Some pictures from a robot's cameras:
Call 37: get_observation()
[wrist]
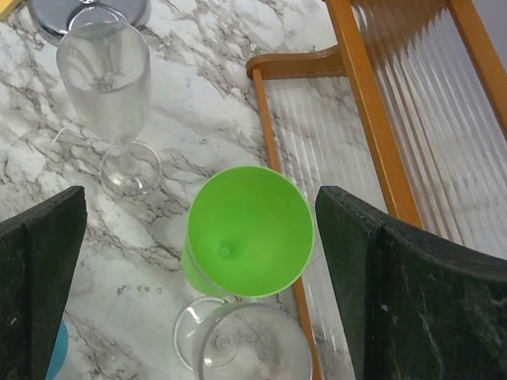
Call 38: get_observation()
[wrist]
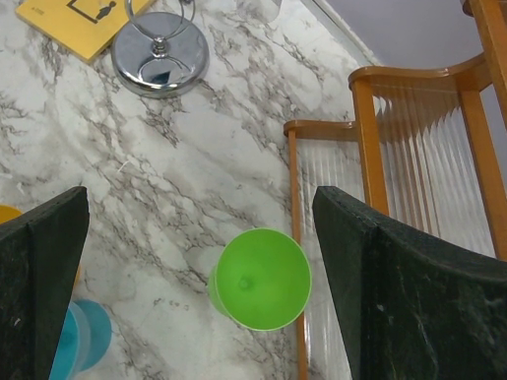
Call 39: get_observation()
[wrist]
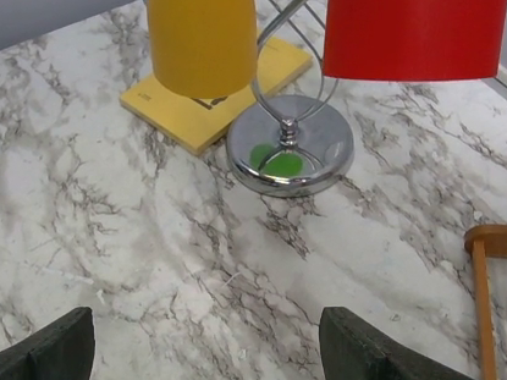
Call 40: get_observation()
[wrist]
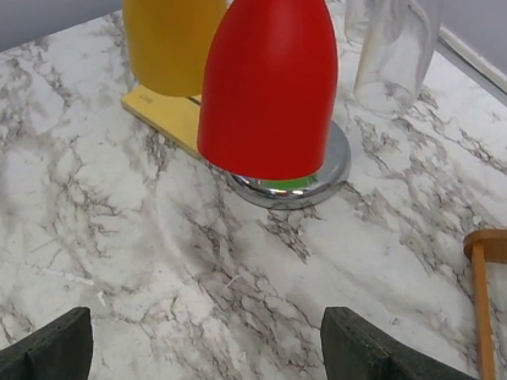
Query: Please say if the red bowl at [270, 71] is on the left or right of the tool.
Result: right
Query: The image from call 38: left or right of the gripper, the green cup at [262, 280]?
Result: right
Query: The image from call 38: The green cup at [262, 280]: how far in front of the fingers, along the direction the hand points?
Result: 2.7 in
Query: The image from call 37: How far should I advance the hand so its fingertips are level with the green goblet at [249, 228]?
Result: 2.8 in
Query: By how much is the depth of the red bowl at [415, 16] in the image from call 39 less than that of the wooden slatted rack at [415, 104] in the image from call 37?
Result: 12.0 in
